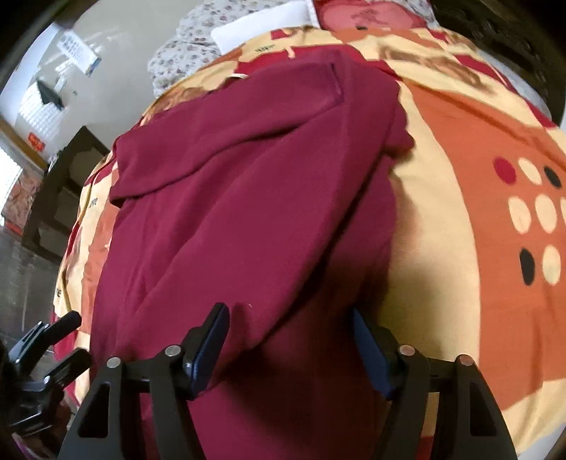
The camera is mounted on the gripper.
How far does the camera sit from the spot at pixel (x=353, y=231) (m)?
About 0.122 m
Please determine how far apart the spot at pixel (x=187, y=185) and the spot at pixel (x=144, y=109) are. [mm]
About 1492 mm
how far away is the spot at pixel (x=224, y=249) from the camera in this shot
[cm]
About 14.6 cm
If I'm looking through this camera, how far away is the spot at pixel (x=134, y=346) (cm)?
About 14.7 cm
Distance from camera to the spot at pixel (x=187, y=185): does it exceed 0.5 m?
No
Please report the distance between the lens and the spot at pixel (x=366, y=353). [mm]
About 84 mm
